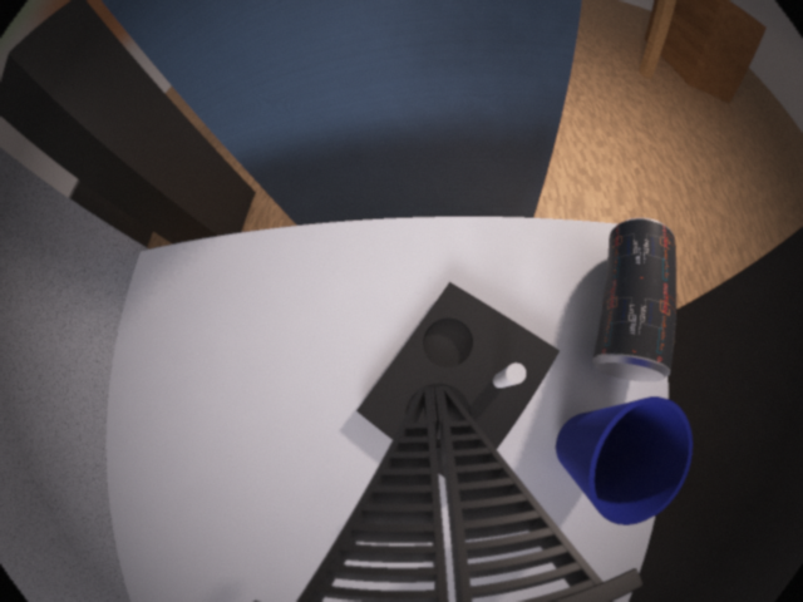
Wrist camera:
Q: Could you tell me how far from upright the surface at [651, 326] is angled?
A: 80 degrees
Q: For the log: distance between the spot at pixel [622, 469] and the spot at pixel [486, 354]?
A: 14.4 cm
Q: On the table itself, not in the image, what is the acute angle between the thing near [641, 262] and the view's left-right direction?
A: 69 degrees
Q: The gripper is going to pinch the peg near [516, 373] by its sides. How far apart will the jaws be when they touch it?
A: 1.1 cm
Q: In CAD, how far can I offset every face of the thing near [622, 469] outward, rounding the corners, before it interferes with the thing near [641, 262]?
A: 2.7 cm
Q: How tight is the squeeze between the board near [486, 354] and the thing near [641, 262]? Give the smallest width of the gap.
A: 2.8 cm
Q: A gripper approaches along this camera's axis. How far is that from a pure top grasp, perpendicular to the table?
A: 22 degrees
